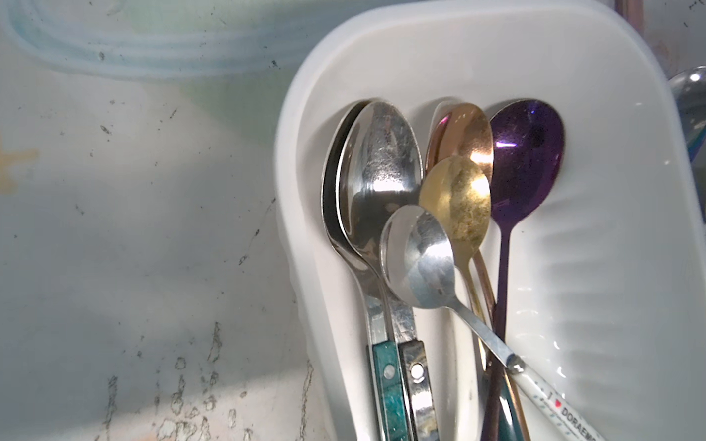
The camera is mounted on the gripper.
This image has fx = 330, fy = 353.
0.26 meters — is the spot at (120, 274) closer than that to the camera?
A. Yes
B. No
=> A. Yes
Guess how far the spot at (266, 43) is from the lens.
A. 0.256 meters
B. 0.162 meters
=> B. 0.162 meters
How far away from the viewer does the spot at (269, 218) sit?
A. 0.151 meters
B. 0.092 meters
C. 0.056 meters
=> A. 0.151 meters
Please compare the spot at (547, 61) and the spot at (164, 268) and say which is nearer to the camera.
A. the spot at (547, 61)
B. the spot at (164, 268)
=> B. the spot at (164, 268)
I'd like the distance from the camera to the spot at (232, 183).
A. 0.054 meters
B. 0.089 meters
C. 0.147 meters
D. 0.032 meters
=> C. 0.147 meters
How far into the scene is the spot at (435, 51), counting from the camera?
A. 0.134 meters
B. 0.208 meters
=> A. 0.134 meters
